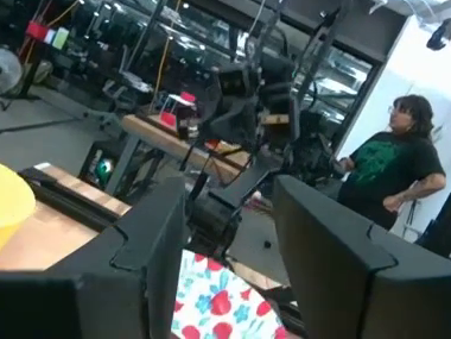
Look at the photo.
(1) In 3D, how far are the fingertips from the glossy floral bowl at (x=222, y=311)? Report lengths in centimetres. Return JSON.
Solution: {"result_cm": 23.0}
